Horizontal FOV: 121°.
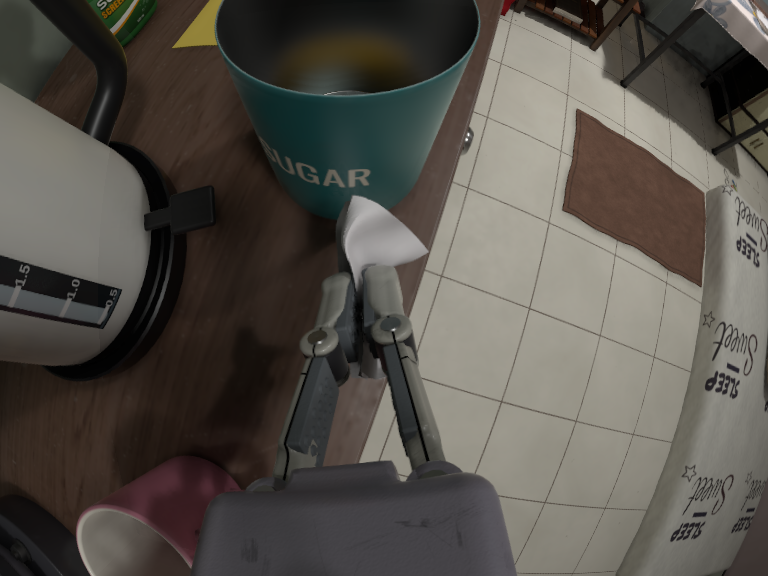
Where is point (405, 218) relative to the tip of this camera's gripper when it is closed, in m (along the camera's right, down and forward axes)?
(0.022, -0.054, 0.111)

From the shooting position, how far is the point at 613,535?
99.8cm

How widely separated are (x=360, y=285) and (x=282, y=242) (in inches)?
4.42

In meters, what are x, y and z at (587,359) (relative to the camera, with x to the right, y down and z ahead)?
(0.678, 0.238, 1.069)

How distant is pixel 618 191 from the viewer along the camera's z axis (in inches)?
45.48

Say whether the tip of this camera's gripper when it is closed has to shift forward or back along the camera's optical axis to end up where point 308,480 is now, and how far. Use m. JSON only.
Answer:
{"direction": "back", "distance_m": 0.070}

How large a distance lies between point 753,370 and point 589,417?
3.080 feet

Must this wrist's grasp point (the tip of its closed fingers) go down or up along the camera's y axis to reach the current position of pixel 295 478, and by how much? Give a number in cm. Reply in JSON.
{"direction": "down", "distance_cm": 2.8}

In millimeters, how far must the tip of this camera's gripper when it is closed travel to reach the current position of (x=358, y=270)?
18

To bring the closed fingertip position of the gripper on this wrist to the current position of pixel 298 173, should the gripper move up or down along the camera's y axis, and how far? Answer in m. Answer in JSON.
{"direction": "up", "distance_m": 0.064}

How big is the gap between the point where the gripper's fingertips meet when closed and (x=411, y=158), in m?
0.09

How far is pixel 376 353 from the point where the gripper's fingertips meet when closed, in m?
0.02

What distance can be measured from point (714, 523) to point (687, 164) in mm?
1667

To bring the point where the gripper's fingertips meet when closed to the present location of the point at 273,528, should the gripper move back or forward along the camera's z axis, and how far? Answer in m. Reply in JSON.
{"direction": "back", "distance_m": 0.081}

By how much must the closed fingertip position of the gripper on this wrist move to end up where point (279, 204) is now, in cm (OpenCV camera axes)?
(-6.3, -6.4, 10.6)

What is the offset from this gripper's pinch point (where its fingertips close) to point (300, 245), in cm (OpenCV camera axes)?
(-4.7, -3.5, 10.3)

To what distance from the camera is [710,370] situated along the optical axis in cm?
100.0

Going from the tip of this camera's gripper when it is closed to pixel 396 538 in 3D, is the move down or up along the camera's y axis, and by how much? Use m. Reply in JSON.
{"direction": "down", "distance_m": 0.029}

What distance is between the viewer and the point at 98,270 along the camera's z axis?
0.485 ft

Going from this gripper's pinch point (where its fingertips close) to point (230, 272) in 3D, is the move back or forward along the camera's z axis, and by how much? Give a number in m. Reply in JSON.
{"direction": "forward", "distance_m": 0.097}
